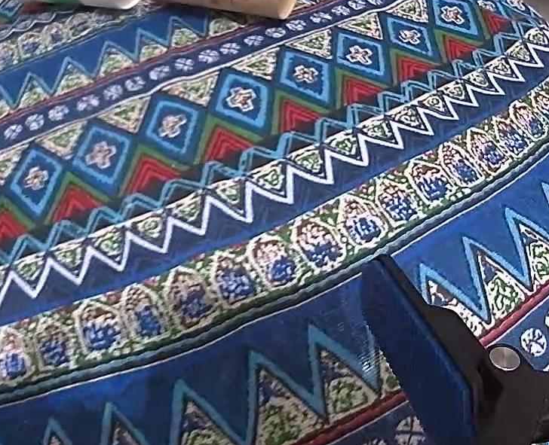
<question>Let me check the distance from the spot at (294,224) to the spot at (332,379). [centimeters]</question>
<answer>~6.3 centimeters</answer>
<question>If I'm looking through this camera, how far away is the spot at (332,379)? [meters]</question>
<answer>Roughly 0.151 meters from the viewpoint.</answer>
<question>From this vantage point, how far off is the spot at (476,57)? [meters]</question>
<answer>About 0.232 meters from the camera.</answer>
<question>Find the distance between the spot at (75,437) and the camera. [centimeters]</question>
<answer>Approximately 13.9 centimeters.</answer>
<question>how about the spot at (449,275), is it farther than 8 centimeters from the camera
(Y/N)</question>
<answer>Y.</answer>
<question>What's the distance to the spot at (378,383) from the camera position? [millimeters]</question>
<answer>It's about 149 millimeters away.</answer>
